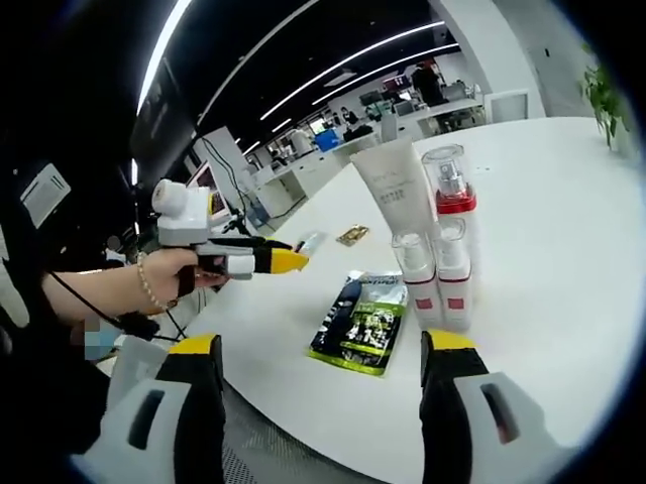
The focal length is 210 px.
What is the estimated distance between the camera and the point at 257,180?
3725 mm

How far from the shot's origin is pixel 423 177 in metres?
0.163

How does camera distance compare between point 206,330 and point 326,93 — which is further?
point 326,93

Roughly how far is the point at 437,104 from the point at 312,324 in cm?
403.9

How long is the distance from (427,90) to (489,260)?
4.282 meters

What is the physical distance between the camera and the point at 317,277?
0.404m

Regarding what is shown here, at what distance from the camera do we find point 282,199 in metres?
3.887

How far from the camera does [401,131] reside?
1.940 meters

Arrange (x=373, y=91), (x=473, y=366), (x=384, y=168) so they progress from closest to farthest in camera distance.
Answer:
(x=473, y=366) < (x=384, y=168) < (x=373, y=91)

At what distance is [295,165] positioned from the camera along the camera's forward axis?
3.058 metres

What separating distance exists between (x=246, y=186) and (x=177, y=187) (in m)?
3.899

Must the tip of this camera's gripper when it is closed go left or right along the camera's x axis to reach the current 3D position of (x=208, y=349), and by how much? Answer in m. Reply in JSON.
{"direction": "left", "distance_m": 0.064}

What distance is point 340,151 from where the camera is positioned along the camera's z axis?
2655 millimetres

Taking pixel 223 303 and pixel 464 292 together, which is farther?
pixel 223 303

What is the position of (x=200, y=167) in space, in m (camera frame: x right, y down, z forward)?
(-0.473, -0.294, 0.707)

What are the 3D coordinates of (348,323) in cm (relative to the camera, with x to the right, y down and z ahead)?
(3.7, 10.8, 26.9)

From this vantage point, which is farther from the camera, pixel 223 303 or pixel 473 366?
pixel 223 303

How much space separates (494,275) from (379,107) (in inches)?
207.91

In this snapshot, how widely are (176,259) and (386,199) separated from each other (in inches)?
9.07

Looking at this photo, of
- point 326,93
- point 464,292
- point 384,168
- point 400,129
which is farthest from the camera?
point 326,93

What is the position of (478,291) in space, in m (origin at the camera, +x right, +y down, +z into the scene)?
(0.186, 0.058, 0.196)

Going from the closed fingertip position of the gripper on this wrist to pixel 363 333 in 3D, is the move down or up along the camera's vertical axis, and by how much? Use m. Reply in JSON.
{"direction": "down", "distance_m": 0.056}

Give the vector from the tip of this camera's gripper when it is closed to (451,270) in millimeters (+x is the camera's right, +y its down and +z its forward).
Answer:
(90, -34, 14)

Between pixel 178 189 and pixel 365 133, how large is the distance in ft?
8.668

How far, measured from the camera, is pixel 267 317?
1.231ft

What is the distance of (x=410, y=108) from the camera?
10.494 feet

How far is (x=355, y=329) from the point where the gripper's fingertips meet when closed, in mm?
142
